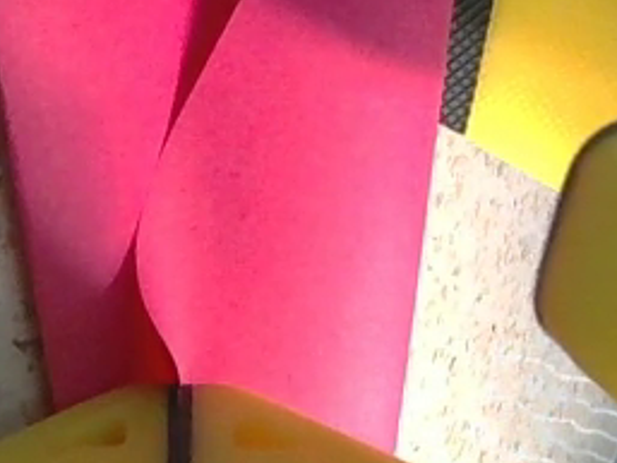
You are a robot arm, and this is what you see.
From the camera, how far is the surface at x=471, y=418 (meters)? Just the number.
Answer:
0.223
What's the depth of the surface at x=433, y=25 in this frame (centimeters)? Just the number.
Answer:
11.2
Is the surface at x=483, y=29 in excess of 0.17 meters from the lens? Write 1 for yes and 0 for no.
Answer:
0
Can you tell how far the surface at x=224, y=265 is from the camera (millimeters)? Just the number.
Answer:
99
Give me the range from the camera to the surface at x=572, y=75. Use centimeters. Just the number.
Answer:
12.9
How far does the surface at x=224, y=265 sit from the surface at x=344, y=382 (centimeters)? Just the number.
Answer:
3.2
